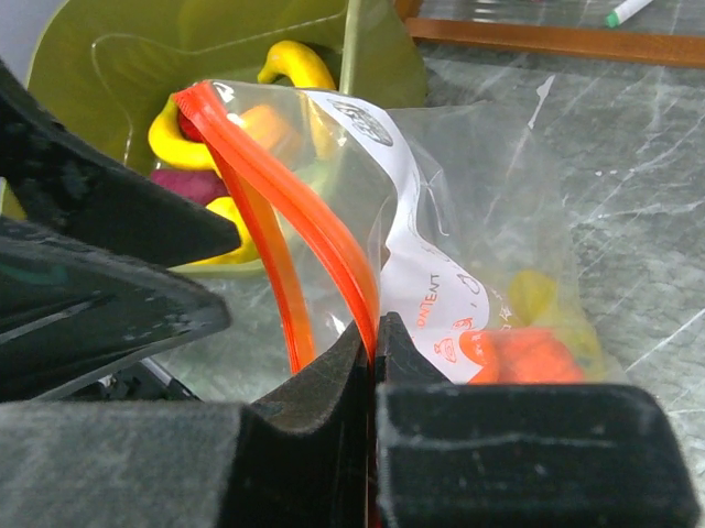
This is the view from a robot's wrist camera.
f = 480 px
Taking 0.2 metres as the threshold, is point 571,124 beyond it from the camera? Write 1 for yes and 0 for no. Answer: 1
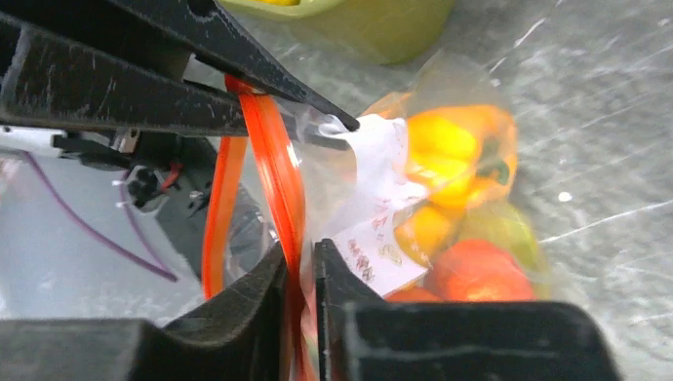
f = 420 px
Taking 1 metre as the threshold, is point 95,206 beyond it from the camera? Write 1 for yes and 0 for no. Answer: 0
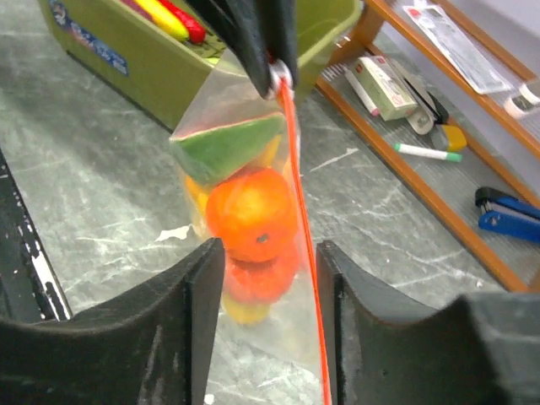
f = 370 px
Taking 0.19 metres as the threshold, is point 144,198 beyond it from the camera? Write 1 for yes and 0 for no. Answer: 1
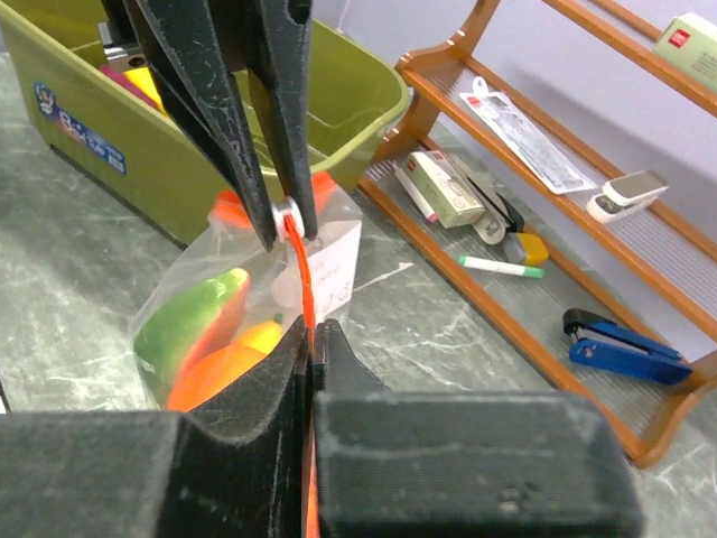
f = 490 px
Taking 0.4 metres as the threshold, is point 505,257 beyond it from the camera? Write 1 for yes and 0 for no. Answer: 1
